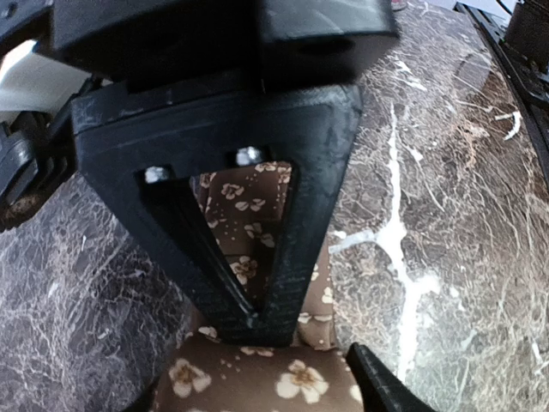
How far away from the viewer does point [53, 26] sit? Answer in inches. 1.1 in.
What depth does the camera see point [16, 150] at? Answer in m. 0.070 m.
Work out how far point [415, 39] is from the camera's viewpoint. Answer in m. 0.237 m.
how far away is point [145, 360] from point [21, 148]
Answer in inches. 3.5 in.
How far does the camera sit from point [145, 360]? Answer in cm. 9.9 cm.
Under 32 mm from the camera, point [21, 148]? No.
